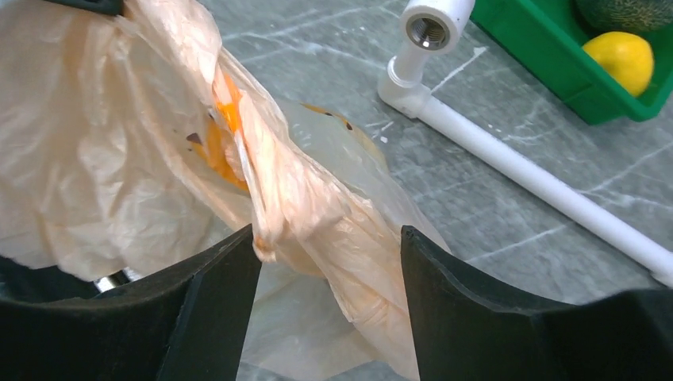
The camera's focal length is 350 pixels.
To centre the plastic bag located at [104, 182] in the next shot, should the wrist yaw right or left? Left.
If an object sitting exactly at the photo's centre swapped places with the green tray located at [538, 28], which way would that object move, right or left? Right.
